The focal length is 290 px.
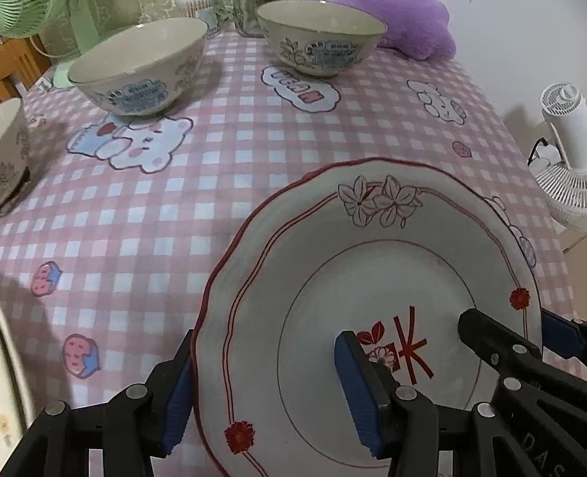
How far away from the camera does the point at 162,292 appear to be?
0.494 ft

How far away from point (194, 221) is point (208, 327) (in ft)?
0.308

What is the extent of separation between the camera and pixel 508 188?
0.716 feet

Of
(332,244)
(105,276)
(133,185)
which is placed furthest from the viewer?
(133,185)

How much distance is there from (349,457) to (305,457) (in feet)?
0.069

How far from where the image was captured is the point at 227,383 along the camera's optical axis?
9.4 cm

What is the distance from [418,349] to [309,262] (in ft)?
0.231

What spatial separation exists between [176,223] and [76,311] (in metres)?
0.087

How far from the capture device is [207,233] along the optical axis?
0.561ft

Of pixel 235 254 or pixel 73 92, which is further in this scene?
pixel 73 92

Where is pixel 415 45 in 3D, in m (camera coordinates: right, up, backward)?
(0.171, 0.265, -0.307)

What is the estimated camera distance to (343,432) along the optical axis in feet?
0.346

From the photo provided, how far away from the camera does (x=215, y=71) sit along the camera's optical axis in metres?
0.267

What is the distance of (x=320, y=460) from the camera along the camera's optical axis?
96 mm

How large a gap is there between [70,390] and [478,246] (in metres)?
0.242

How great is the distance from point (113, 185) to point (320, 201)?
0.526 ft

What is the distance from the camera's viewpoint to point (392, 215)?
13.3 cm

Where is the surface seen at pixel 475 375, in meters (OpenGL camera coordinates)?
(0.097, -0.068, -0.117)

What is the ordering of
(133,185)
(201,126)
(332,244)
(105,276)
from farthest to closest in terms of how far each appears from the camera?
(201,126), (133,185), (105,276), (332,244)

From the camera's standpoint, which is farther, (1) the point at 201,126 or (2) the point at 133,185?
(1) the point at 201,126

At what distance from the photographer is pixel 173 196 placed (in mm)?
183

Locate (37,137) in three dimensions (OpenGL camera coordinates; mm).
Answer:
(-285, 124, -218)

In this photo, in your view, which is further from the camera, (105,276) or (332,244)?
(105,276)
